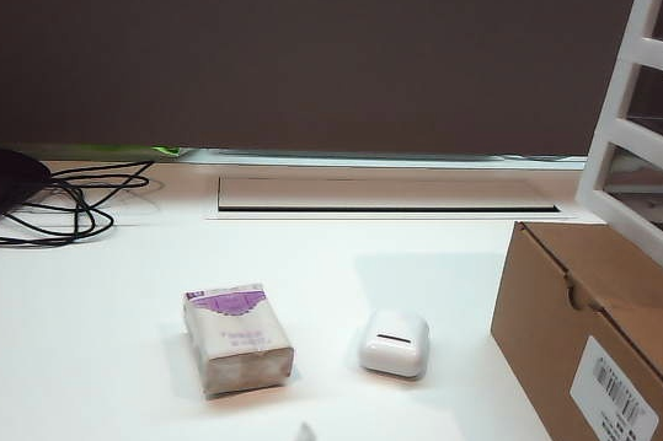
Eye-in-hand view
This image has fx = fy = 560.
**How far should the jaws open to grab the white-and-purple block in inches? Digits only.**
2.2

